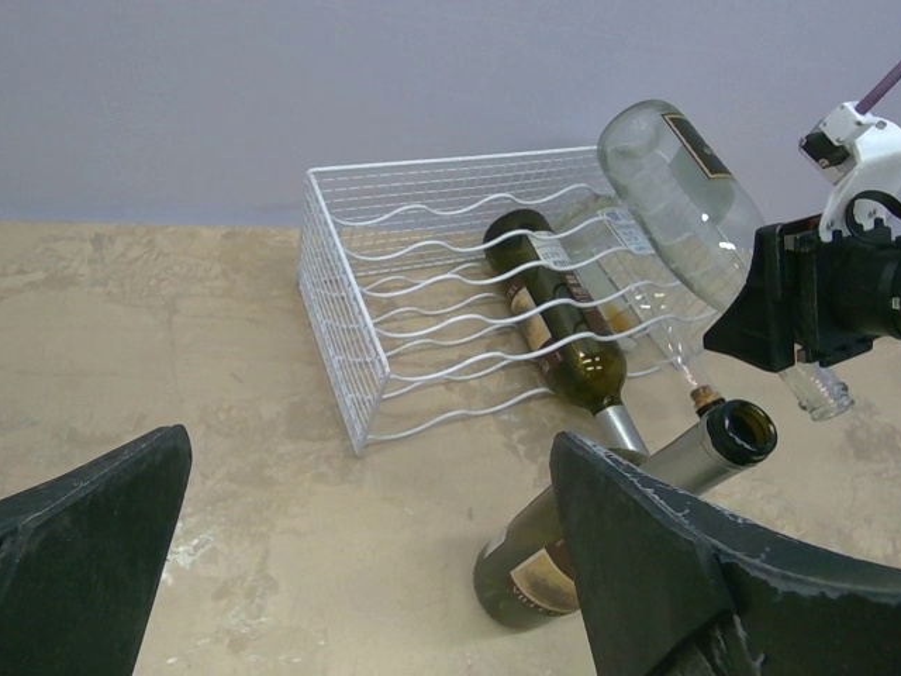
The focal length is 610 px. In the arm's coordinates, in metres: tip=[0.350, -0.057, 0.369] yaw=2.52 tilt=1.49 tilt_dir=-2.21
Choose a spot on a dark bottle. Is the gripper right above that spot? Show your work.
Dark bottle: pixel (583, 366)
Spot straight below the gripper: (291, 674)
Error right in the image ≈ 0.234 m
Error up in the image ≈ 0.245 m
Image right, in the arm's axes = (cos(yaw), sin(yaw)) = (cos(2.52), sin(2.52)) = (-0.813, 0.582)
Image up, in the arm's axes = (-sin(yaw), cos(yaw)) = (-0.582, -0.813)
Move = error right × image right + error up × image up = 0.234 × (-0.813, 0.582) + 0.245 × (-0.582, -0.813) = (-0.333, -0.063) m
Goal = tip + move = (0.350, -0.057) + (-0.333, -0.063) = (0.017, -0.120) m
Length of the move = √((-0.333)² + (-0.063)²) = 0.339 m
Lined up (within 0.02 m)? 0.339 ≥ 0.02, so no
